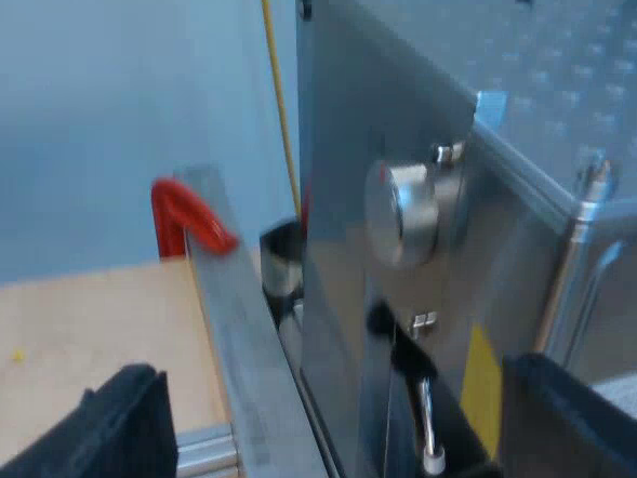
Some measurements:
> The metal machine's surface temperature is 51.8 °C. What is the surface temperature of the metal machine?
51.8 °C
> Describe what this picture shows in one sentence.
A shiny metal machine or cabinet with a round knob and a small black-handled lever stands beside a pale tan surface and a metal rail, with a blue-grey wall behind and dark gripper fingers at the bottom corners.
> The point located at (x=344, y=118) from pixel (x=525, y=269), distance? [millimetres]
approx. 154 mm
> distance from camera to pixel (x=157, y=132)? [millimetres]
approx. 1048 mm
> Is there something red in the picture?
Yes, there is a curved red object near the metal rail.
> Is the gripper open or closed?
It is open.
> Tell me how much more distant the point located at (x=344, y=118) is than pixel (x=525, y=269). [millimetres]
approx. 131 mm
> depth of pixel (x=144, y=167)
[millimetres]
approx. 1068 mm
